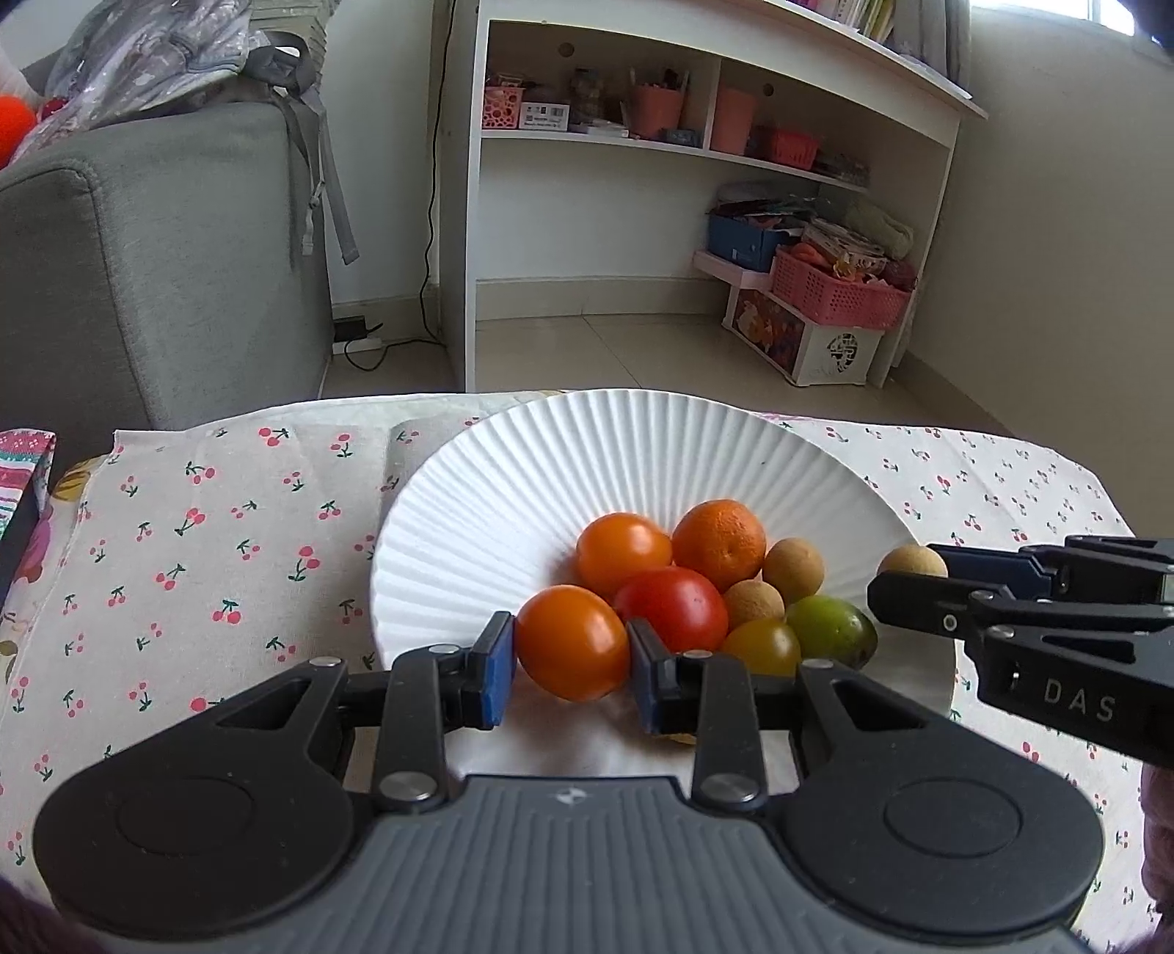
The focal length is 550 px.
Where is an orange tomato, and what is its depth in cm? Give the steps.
Pixel: (617, 548)
Opposite edges: (578, 573), (658, 527)
Size in pixels = sqrt((658 - 578)**2 + (573 - 527)**2) = 92 px
Physical size ~ 3.4 cm
Distance = focal length * physical size / size in pixels = 550 * 3.4 / 92 = 20.3 cm
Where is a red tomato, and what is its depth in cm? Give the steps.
Pixel: (679, 601)
Opposite edges: (633, 579), (724, 637)
Size in pixels = sqrt((724 - 633)**2 + (637 - 579)**2) = 108 px
Physical size ~ 3.6 cm
Distance = focal length * physical size / size in pixels = 550 * 3.6 / 108 = 18.3 cm
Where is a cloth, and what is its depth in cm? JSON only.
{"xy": [1000, 498], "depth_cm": 30.2}
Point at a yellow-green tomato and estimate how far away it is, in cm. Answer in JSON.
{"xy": [764, 643], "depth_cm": 16.1}
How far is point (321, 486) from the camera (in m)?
0.248
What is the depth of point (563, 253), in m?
1.150
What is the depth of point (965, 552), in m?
0.158
